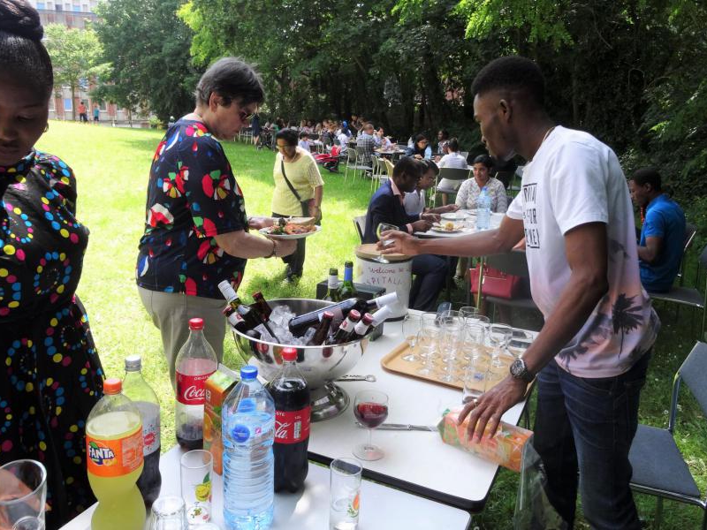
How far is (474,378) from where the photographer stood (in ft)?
6.48

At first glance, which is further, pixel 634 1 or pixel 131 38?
pixel 131 38

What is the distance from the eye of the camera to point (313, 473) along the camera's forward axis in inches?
58.0

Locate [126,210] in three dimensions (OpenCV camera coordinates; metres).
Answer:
(-4.04, -0.97, 9.47)

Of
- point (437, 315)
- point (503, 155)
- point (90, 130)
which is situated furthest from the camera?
point (90, 130)

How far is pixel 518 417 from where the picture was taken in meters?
1.85

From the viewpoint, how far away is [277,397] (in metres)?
1.30

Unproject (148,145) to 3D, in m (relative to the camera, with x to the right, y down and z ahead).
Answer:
(-8.41, -4.92, 21.83)

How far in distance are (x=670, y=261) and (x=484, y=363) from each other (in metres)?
3.49

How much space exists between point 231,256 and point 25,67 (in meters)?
1.25

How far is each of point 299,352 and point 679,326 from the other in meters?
5.01

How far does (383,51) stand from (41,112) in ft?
63.0

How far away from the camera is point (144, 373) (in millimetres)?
3932

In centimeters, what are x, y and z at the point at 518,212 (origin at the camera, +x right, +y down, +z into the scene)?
(72, -23, 236)

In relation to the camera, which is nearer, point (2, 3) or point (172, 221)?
point (2, 3)

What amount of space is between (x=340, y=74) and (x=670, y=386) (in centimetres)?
2572

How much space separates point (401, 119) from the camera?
87.2 feet

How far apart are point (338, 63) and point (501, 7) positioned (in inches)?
686

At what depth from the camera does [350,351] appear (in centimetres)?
166

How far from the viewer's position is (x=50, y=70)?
135 cm

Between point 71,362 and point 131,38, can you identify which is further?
point 131,38

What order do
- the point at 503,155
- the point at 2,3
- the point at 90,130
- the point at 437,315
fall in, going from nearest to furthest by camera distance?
the point at 2,3 → the point at 503,155 → the point at 437,315 → the point at 90,130

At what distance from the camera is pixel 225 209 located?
222 centimetres
